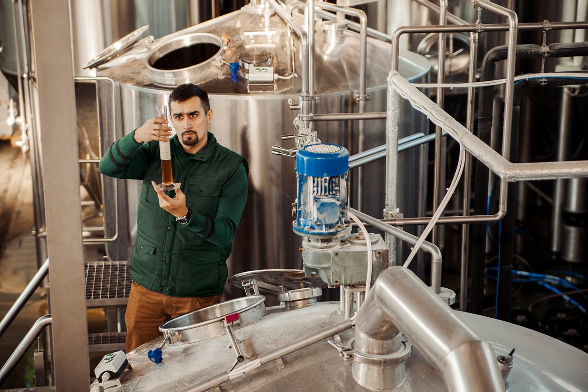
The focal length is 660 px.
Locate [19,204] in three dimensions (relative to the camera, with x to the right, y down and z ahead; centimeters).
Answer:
(-318, 10, 762)

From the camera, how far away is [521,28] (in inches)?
122

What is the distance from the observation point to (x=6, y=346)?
449cm

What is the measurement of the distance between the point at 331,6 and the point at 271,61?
482mm

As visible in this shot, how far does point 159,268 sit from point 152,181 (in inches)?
20.5

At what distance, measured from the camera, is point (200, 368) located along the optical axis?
2031mm

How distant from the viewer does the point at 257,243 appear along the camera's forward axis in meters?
3.56

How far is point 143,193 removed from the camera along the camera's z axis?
287 centimetres

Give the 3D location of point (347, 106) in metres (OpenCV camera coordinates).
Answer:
(0.29, -0.48, 3.52)

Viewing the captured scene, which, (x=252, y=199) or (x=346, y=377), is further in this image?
(x=252, y=199)

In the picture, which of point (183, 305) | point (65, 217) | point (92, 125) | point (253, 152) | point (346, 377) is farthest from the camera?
point (92, 125)

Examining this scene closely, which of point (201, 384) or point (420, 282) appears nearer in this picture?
point (420, 282)

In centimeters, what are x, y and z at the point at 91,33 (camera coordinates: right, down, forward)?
(-149, -120, 483)

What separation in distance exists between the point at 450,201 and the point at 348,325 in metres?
4.38

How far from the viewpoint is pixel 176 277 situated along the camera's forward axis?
111 inches

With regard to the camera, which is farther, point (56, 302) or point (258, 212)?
point (258, 212)

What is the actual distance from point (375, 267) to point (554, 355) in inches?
29.6

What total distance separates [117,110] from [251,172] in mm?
900

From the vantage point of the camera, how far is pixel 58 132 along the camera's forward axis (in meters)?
1.09

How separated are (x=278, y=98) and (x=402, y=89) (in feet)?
4.86

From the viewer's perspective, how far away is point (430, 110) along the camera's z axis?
71.3 inches

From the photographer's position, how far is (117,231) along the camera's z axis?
13.0ft

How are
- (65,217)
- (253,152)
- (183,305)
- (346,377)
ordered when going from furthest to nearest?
1. (253,152)
2. (183,305)
3. (346,377)
4. (65,217)
